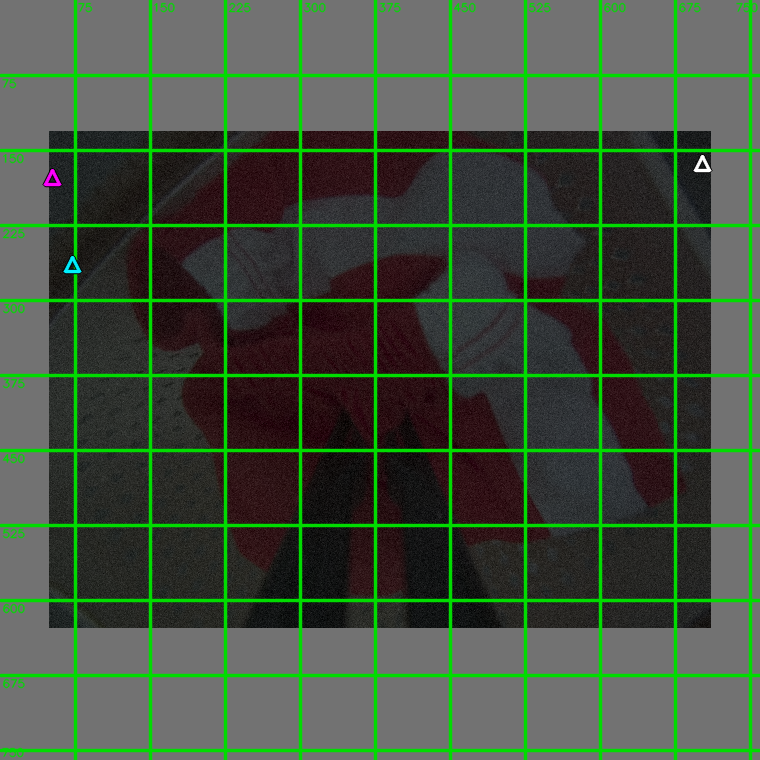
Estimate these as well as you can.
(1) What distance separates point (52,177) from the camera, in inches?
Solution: 9.6
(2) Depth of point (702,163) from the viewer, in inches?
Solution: 9.2
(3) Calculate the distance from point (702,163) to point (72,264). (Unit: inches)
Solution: 15.2
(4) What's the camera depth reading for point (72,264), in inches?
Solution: 4.7
